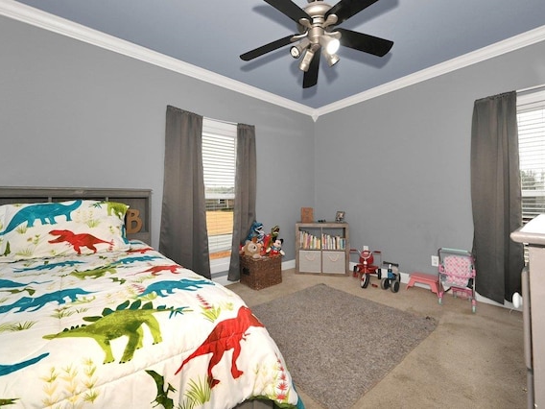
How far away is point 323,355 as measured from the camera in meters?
1.79

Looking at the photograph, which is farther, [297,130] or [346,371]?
[297,130]

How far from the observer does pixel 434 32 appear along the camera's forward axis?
7.77 feet

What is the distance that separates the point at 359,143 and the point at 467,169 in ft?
4.66

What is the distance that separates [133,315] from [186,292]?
0.75 ft

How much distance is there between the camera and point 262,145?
3.73 meters

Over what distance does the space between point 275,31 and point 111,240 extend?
90.3 inches

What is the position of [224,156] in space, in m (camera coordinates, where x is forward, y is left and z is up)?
(3.39, 0.65, 0.64)

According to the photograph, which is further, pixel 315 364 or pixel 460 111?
pixel 460 111

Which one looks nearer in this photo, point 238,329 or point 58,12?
point 238,329

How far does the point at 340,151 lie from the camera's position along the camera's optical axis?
407 centimetres

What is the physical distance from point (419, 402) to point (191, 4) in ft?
10.3

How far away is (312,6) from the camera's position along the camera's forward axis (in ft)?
4.98

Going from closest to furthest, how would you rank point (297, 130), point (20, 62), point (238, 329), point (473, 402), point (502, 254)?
1. point (238, 329)
2. point (473, 402)
3. point (20, 62)
4. point (502, 254)
5. point (297, 130)

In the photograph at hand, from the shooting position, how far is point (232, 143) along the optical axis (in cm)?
346

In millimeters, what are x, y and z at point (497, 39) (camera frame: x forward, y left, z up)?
(2498, -2237, 1638)

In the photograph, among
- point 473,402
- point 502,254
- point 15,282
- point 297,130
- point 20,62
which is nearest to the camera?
point 15,282

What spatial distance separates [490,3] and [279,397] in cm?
308

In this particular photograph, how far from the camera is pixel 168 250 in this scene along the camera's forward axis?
111 inches

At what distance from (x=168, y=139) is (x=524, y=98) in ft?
12.2

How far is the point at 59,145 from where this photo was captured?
7.50 feet

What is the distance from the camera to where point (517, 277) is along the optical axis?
2.43 metres

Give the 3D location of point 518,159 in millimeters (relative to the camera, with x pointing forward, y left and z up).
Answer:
(2464, -2413, 438)
